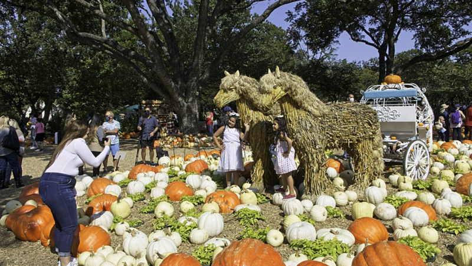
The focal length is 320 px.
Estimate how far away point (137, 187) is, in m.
6.957
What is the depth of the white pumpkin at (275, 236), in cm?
429.3
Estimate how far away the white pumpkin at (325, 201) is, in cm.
551.6
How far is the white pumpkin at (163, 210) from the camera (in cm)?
548.8
